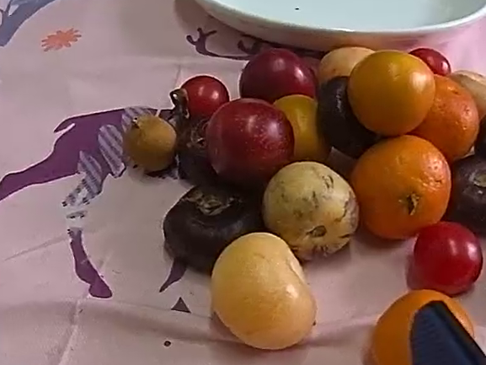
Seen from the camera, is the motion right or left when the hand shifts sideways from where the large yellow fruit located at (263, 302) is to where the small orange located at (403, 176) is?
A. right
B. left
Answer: A
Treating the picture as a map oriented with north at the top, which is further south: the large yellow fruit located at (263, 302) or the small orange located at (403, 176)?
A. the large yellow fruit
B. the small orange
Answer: A
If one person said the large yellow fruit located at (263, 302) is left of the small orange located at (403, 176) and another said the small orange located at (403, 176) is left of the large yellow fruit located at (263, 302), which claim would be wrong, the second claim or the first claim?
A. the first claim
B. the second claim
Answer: B
